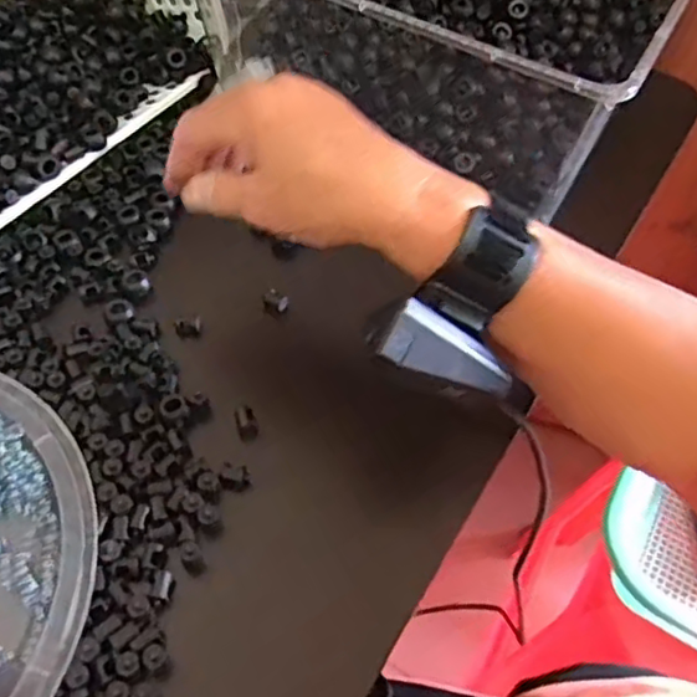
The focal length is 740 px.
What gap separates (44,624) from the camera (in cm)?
33.6

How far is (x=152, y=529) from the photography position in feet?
1.187

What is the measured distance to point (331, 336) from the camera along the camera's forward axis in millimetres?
492

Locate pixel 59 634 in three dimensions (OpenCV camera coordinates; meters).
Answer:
(-0.126, 0.123, 0.333)

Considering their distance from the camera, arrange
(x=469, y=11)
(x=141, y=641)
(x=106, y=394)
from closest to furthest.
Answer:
(x=141, y=641)
(x=106, y=394)
(x=469, y=11)

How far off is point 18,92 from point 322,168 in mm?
279

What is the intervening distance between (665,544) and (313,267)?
316 mm

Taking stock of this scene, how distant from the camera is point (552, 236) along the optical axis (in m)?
0.350

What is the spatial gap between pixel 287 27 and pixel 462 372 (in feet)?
1.132

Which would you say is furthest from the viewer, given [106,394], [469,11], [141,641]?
[469,11]

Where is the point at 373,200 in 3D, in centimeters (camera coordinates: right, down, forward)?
(1.1, -6.7, 32.7)

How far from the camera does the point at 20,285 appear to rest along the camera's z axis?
43.9 centimetres

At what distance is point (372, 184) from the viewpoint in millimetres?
325

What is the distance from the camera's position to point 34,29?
519 millimetres

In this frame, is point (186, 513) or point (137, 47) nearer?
point (186, 513)

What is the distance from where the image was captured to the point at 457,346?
338mm

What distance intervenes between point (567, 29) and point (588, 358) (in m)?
0.318

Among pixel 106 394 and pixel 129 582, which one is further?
pixel 106 394

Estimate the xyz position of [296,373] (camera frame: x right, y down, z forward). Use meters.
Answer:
(-0.035, 0.016, 0.495)

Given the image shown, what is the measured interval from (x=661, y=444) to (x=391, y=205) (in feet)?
0.533

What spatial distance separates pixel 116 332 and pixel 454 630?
751 mm

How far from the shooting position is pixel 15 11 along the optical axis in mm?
513

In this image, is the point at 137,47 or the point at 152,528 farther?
the point at 137,47
